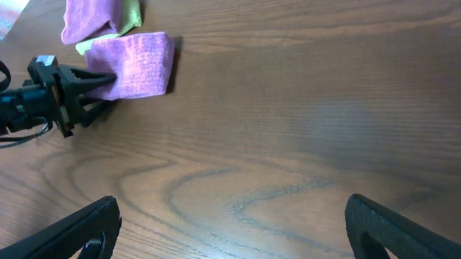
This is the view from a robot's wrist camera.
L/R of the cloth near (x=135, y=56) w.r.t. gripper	Left
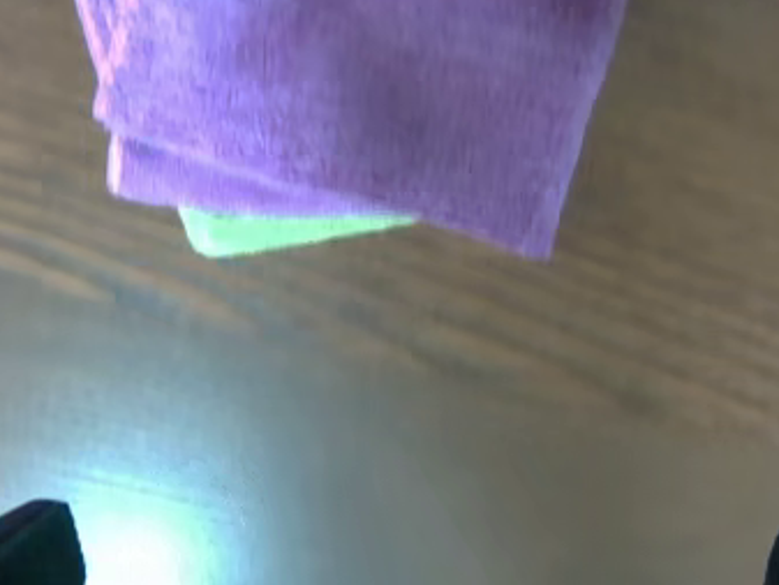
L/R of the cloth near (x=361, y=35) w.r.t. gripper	Left
